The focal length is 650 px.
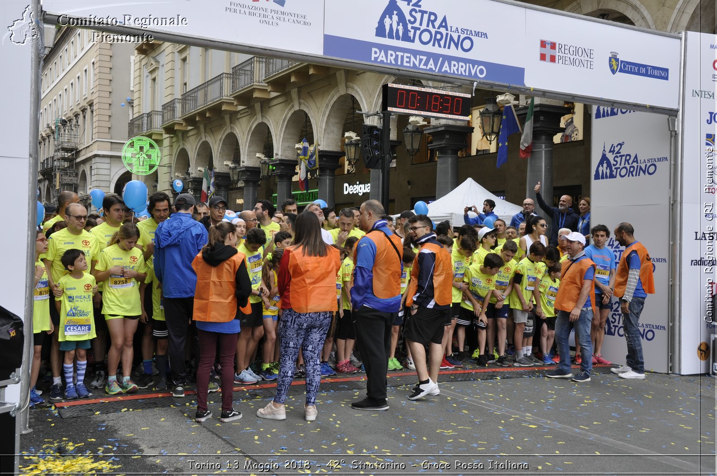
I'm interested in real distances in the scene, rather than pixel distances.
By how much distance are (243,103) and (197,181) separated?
7.17 metres

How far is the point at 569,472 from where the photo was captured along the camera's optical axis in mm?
4953

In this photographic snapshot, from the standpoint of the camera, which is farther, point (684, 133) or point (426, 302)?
point (684, 133)

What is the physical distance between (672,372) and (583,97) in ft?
13.9

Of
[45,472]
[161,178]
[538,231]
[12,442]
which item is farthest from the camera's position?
[161,178]

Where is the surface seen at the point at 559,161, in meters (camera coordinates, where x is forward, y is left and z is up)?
(19.61, -6.09, 2.31)

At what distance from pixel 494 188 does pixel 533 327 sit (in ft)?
40.6

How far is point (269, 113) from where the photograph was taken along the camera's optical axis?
26500 mm

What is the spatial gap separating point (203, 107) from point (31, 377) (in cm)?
2509

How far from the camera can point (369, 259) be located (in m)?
6.65

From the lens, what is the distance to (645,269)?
9.30 metres

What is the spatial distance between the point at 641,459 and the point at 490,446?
1.24 metres

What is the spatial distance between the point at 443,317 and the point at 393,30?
3372 mm

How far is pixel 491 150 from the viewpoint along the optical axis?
863 inches

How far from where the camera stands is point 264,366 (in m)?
8.00

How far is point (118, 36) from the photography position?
6754 mm

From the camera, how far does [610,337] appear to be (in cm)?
1028

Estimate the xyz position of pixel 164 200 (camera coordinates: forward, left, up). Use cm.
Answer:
(746, 224, 43)

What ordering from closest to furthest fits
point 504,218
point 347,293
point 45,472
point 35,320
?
1. point 45,472
2. point 35,320
3. point 347,293
4. point 504,218

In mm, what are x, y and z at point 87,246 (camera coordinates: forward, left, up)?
(7094, 2982, -94)

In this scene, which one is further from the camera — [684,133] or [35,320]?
[684,133]

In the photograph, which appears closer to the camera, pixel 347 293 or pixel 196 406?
pixel 196 406

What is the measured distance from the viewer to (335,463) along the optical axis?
16.3 ft
